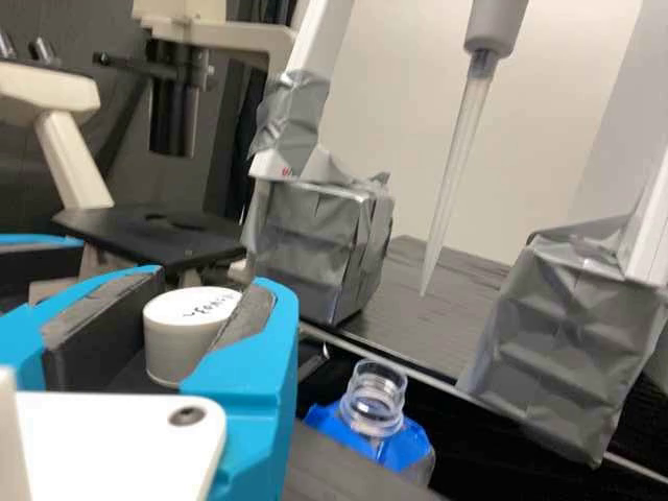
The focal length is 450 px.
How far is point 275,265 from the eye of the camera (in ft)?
1.300

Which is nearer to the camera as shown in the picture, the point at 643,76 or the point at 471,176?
the point at 643,76

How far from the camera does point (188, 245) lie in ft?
1.458

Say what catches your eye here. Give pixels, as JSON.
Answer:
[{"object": "cap", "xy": [189, 334]}]

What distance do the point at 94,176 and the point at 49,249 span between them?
0.266 m

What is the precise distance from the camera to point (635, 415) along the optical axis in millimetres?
328

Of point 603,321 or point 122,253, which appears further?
point 122,253

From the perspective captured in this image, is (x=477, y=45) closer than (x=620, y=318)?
No

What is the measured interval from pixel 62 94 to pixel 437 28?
591 millimetres

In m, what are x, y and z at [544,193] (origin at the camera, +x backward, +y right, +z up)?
(-0.745, 0.342, 0.094)

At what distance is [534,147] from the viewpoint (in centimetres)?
74.6

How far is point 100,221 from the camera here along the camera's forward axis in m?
0.474

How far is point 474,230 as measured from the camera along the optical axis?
80.2 centimetres

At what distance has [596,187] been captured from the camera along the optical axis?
0.482m

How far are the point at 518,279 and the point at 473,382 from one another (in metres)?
0.078

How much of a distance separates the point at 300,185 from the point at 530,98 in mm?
535

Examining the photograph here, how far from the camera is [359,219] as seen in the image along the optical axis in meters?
0.363

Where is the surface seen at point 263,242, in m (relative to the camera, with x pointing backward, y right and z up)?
(-0.400, -0.062, 0.008)
